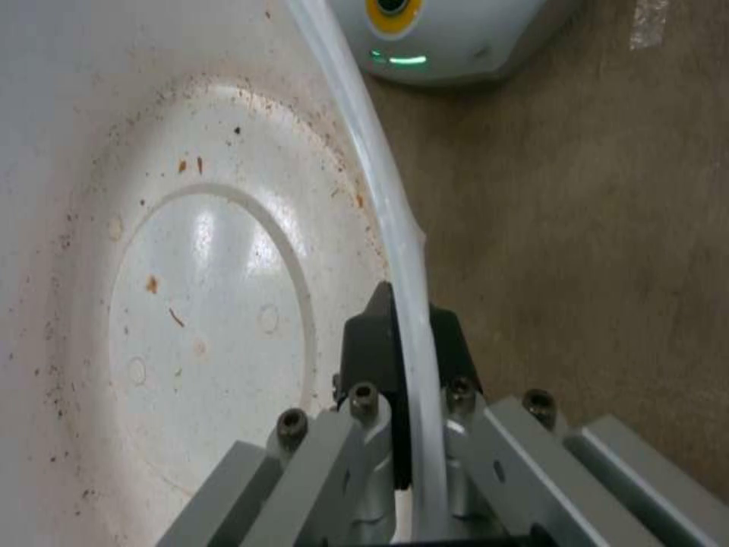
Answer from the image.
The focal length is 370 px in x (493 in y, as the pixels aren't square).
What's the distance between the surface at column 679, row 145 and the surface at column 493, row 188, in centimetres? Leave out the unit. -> 28.5
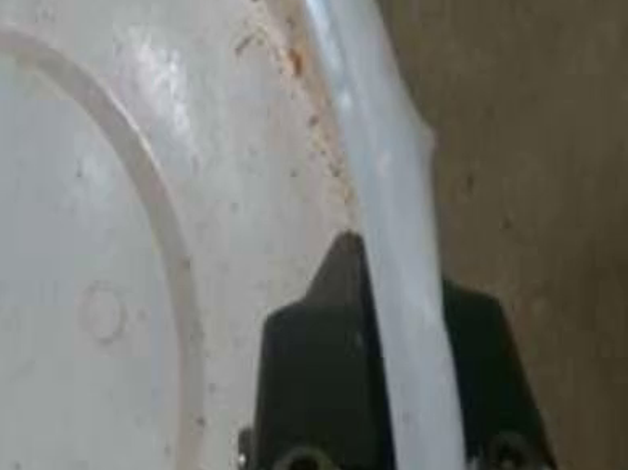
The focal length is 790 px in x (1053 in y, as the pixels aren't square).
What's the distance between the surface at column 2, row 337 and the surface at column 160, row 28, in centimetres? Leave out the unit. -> 6.2
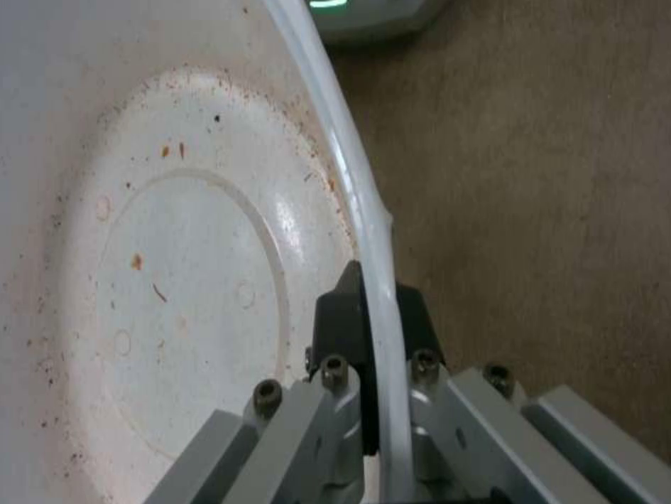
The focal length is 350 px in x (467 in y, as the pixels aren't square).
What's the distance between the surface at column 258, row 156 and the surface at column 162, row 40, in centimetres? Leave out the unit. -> 6.0
